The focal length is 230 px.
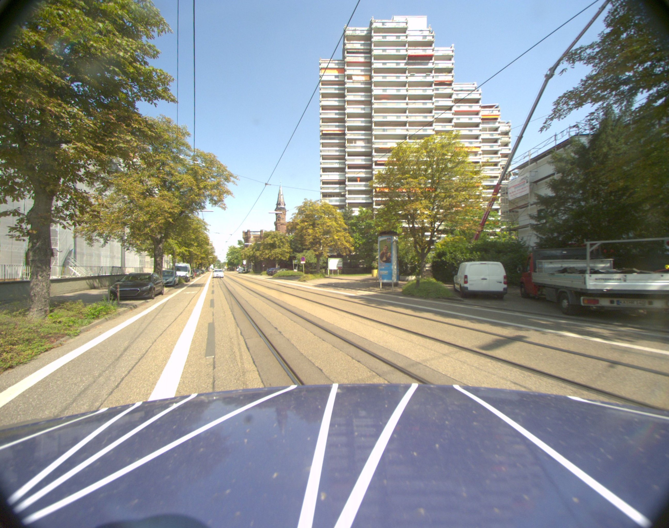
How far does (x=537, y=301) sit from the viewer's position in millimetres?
10095

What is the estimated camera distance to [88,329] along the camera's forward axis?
6641 mm

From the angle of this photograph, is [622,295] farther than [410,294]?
No

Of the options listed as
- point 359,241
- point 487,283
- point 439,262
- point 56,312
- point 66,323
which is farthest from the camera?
point 359,241

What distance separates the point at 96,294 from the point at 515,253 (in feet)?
93.0

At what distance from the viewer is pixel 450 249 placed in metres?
19.5

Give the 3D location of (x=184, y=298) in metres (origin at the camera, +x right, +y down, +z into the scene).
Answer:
(-8.71, 1.84, 13.52)

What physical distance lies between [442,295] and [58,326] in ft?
42.9

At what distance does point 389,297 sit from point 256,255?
69.3 metres

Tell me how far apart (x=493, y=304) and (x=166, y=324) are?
1203cm

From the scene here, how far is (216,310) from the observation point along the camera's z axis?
9349mm

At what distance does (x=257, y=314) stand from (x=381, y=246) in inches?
473

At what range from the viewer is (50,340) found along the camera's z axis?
5.30 m

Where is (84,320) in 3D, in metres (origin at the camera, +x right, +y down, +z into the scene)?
(-7.43, 1.60, 6.95)

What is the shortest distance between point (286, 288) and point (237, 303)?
8032 mm

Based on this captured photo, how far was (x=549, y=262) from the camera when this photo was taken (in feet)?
29.2

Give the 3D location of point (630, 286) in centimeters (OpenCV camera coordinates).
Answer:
(733, 49, 585)

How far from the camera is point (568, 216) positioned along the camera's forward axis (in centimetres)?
1138

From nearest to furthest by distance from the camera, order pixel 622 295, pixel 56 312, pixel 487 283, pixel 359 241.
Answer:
pixel 622 295 < pixel 56 312 < pixel 487 283 < pixel 359 241

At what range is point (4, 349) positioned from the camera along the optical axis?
4206mm

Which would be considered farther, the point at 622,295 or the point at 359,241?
the point at 359,241

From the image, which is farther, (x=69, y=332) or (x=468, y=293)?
(x=468, y=293)

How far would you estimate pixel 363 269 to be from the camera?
4186cm
